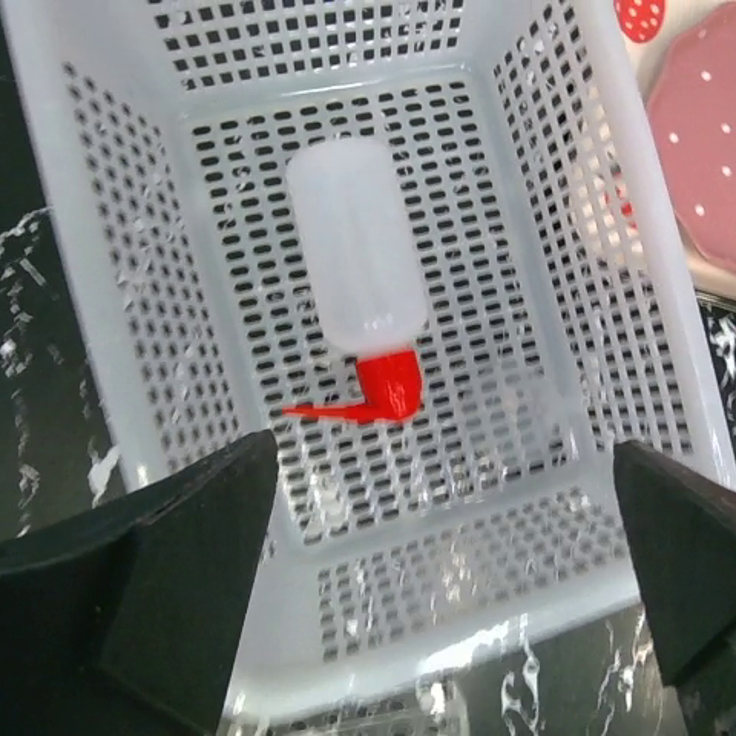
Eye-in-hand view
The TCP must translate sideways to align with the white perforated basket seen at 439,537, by eight millimetres to the left.
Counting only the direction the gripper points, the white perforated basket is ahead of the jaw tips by seventy-one millimetres.
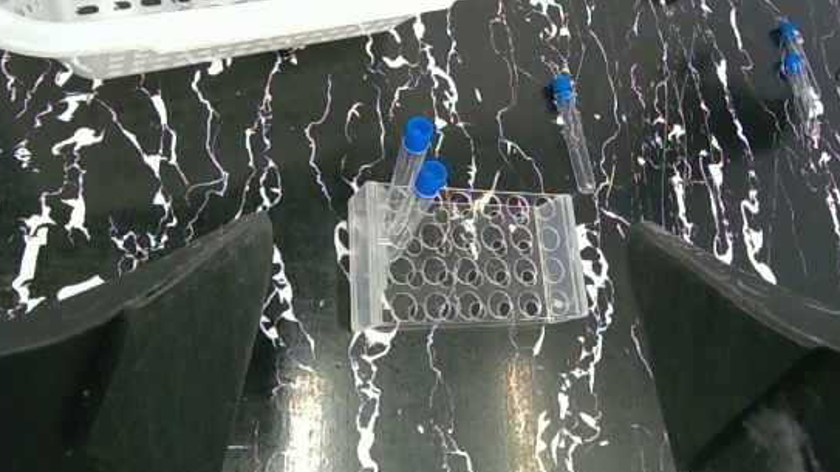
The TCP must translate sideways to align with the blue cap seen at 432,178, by eleven millimetres to the left.
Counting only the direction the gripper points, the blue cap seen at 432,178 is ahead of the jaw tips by ninety-one millimetres.
